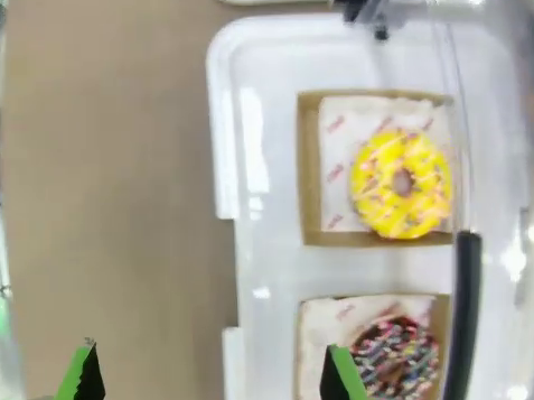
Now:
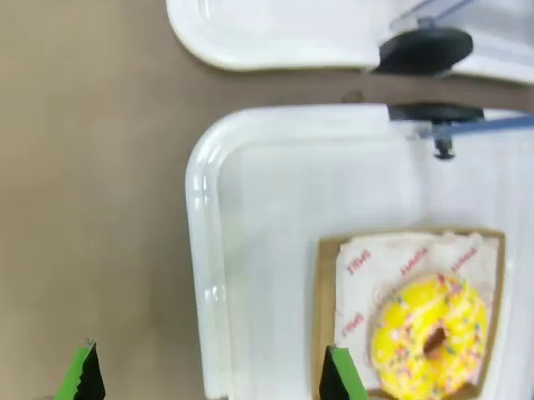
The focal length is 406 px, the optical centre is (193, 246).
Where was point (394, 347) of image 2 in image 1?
[364, 178]
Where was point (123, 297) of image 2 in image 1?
[161, 150]
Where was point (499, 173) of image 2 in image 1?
[449, 68]
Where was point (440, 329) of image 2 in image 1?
[405, 169]
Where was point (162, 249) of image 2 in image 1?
[191, 114]
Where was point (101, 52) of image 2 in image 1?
out of view
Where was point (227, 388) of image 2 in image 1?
[235, 214]
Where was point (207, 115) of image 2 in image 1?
[224, 28]
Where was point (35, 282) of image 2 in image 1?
[97, 143]
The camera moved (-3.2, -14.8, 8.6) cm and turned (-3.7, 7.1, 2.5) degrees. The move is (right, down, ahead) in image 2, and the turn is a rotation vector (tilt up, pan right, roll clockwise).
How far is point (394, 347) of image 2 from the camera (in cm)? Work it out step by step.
Match in image 1: (364, 178)
Lens distortion: too large to triangulate
Depth ≈ 23.8 cm
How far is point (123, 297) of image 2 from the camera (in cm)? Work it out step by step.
Match in image 1: (161, 150)
Lens distortion: small
Corrected for the turn = (161, 150) rotated by (3.7, -7.1, -2.5) degrees = (104, 122)
Parallax in y = 122 - 297 = -175 px
Pixels from centre = 122 - 246 = -124 px
Depth = (focal length × move down - pixels from centre × move ahead) / parallax = (406 × (-14.8) - (-124) × 8.6) / (-175) = (-6008.8 - (-1066.4)) / (-175) = -4942.4 / (-175) = 28.2 cm
